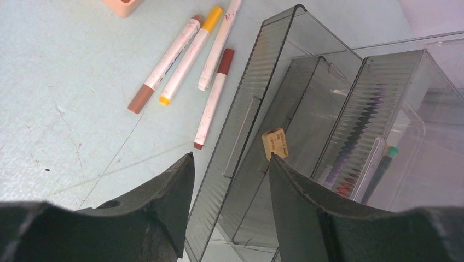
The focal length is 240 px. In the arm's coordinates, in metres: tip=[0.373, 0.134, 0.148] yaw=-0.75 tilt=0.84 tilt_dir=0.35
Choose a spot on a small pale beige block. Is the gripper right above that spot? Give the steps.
Small pale beige block: at (274, 142)
Spot straight below the gripper: (177, 128)
Error right in the picture ≈ 0.084 m
Error up in the picture ≈ -0.011 m
Picture right, in the arm's axes = (cos(yaw), sin(yaw)) = (cos(-0.75), sin(-0.75)) = (0.732, -0.682)
Picture up, in the arm's axes = (-sin(yaw), cos(yaw)) = (0.682, 0.732)
Move = error right × picture right + error up × picture up = 0.084 × (0.732, -0.682) + (-0.011) × (0.682, 0.732) = (0.054, -0.065) m
New position = tip + move = (0.373, 0.134) + (0.054, -0.065) = (0.427, 0.069) m
Distance to move = √(0.054² + (-0.065)²) = 0.085 m
Lined up (within 0.02 m)? 0.085 ≥ 0.02, so no
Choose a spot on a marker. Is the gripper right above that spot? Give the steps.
Marker: at (190, 29)
Spot straight below the gripper: (177, 128)
Error right in the picture ≈ 0.014 m
Error up in the picture ≈ 0.106 m
Picture right, in the arm's axes = (cos(yaw), sin(yaw)) = (cos(-0.75), sin(-0.75)) = (0.732, -0.682)
Picture up, in the arm's axes = (-sin(yaw), cos(yaw)) = (0.682, 0.732)
Move = error right × picture right + error up × picture up = 0.014 × (0.732, -0.682) + 0.106 × (0.682, 0.732) = (0.083, 0.068) m
New position = tip + move = (0.373, 0.134) + (0.083, 0.068) = (0.456, 0.202) m
Distance to move = √(0.083² + 0.068²) = 0.107 m
Lined up (within 0.02 m)? 0.107 ≥ 0.02, so no
